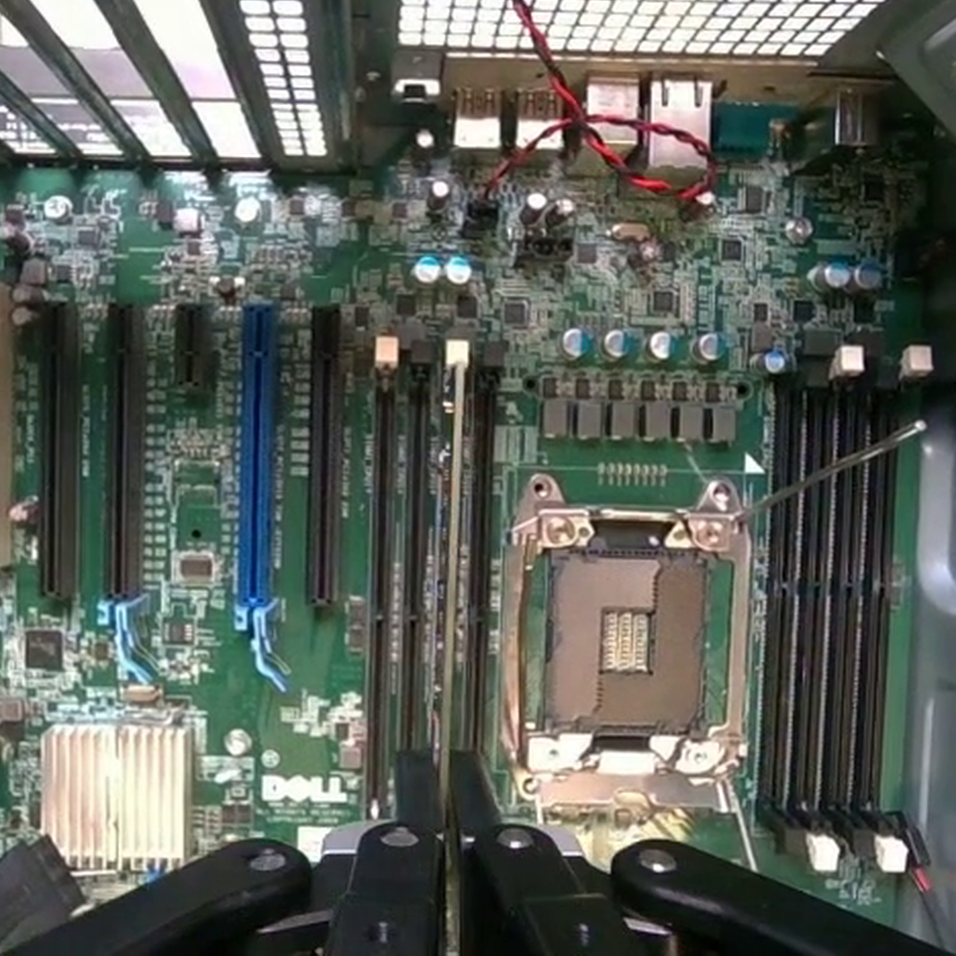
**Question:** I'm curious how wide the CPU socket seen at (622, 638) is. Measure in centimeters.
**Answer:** 7.7 centimeters

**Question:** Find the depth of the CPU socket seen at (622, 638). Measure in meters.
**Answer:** 0.252 meters

